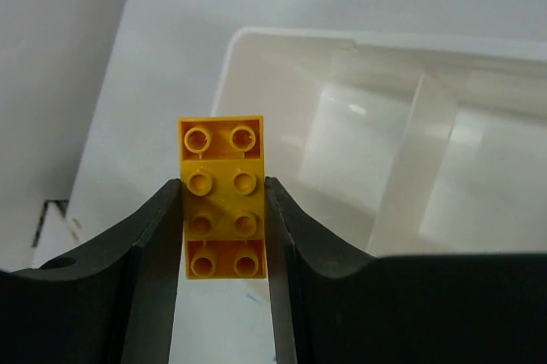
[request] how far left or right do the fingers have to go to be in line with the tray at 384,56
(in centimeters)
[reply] right 7.4 cm
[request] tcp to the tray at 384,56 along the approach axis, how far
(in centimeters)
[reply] approx. 6.4 cm
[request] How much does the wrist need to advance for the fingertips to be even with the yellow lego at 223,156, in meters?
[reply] approx. 0.005 m
